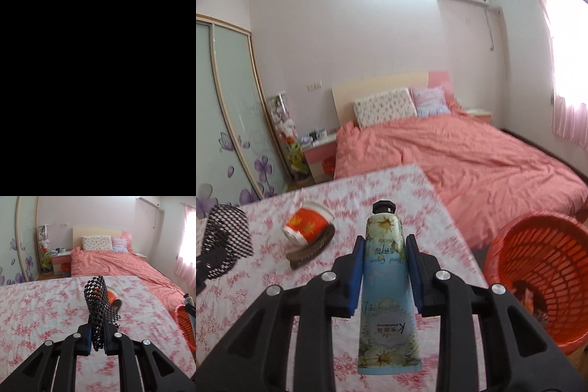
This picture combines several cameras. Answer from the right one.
> The orange-and-white paper cup seen at column 308, row 225 — depth?
30.6 centimeters
> What is the depth value of the hand cream tube seen at column 386, row 271?
9.9 centimeters
> I want to know how far the pink cover seen at column 463, row 163 is from the camera.
102.0 centimeters
> Along the viewing direction, how far away is the surface at column 393, row 142?
145.9 centimeters
